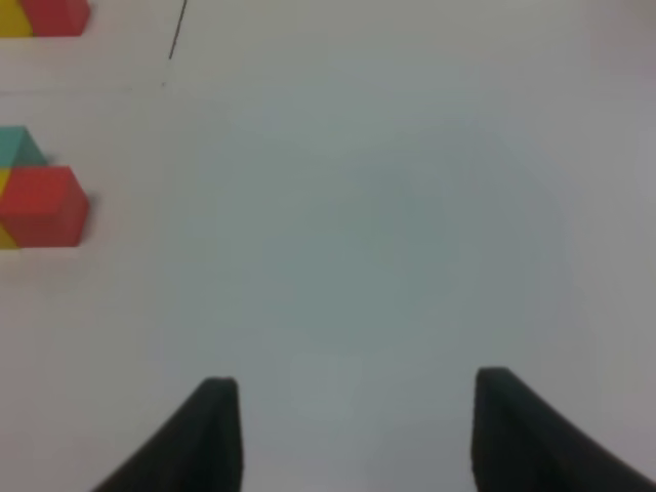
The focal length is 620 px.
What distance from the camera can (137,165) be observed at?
47.9cm

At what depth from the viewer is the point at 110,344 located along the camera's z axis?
39.0cm

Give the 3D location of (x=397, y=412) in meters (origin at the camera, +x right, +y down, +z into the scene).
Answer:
(0.039, 0.096, 0.361)

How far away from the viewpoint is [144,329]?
0.396 m

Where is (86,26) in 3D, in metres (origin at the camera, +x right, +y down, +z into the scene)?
(-0.225, -0.204, 0.583)

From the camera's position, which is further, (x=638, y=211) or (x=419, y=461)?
(x=638, y=211)

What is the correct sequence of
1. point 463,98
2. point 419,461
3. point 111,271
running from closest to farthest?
point 419,461
point 111,271
point 463,98

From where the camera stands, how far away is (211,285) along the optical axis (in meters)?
0.414

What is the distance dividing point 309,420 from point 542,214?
22.0cm

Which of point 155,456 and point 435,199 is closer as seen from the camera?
point 155,456

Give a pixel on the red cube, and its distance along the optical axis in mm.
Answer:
[42, 205], 405 mm

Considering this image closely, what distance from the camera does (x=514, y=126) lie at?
49.6cm

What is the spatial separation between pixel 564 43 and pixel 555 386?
330 millimetres

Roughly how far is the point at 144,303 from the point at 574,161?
12.89 inches

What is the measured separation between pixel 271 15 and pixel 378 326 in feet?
1.116

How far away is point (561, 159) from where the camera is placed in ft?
1.556

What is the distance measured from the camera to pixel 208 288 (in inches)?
16.25

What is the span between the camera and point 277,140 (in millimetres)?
492
